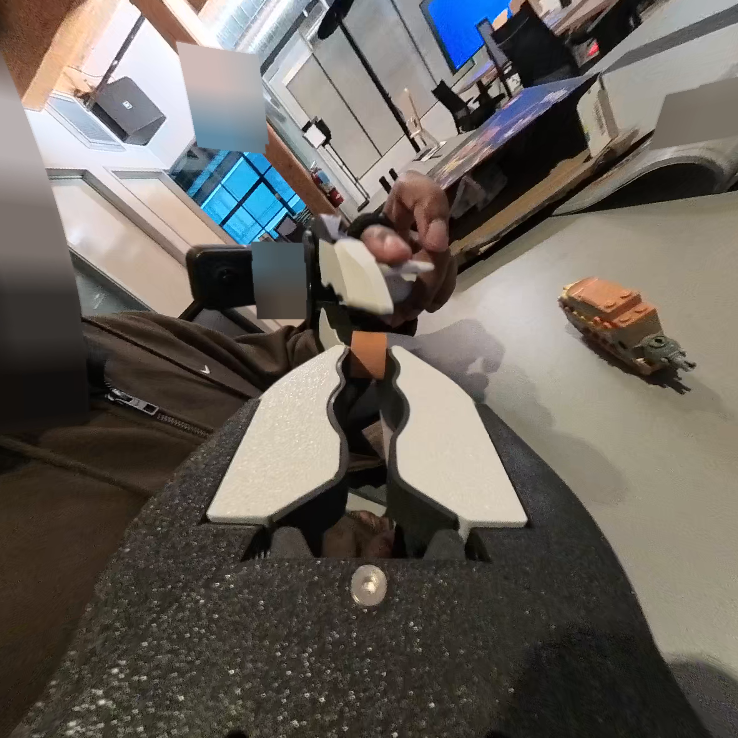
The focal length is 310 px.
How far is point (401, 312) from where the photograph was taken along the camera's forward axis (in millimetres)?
242

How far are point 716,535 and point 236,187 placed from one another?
600.0cm

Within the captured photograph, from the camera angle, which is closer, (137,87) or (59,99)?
(59,99)

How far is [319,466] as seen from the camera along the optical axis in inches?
2.91

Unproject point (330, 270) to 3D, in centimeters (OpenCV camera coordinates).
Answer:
(-2.2, -5.8, 18.0)

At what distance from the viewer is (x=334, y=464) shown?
0.245ft

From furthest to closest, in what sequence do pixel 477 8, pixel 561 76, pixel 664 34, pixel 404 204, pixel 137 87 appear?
pixel 477 8 → pixel 137 87 → pixel 561 76 → pixel 664 34 → pixel 404 204

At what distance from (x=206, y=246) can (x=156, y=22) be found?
10.609 feet

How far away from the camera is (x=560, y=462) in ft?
0.583

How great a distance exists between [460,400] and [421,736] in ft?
0.236

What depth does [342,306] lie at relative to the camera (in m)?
0.204

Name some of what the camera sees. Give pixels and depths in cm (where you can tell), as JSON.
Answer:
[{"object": "brown jacket", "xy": [140, 399], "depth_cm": 27.7}, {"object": "open booklet", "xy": [678, 160]}, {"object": "grey table", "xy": [559, 439], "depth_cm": 18.7}, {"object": "small brown brick", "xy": [367, 359], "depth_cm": 12.7}]

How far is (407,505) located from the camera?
0.234 feet

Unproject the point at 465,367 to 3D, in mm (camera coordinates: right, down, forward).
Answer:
(90, -1, 287)

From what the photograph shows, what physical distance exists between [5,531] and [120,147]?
171.75 inches

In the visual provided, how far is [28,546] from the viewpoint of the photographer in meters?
0.191

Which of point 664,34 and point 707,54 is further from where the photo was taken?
point 664,34

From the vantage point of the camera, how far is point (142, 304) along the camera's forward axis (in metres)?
2.222
